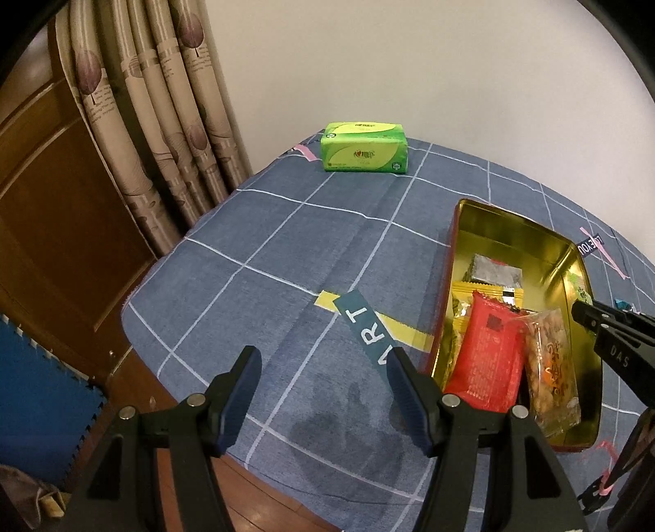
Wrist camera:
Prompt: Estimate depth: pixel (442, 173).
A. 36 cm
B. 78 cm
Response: A. 36 cm

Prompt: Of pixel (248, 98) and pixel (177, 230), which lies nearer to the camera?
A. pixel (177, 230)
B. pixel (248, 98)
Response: B. pixel (248, 98)

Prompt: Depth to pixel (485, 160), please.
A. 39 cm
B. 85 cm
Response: A. 39 cm

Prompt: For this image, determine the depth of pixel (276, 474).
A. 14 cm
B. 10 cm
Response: A. 14 cm

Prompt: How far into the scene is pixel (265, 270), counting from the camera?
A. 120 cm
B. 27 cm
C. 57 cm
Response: B. 27 cm

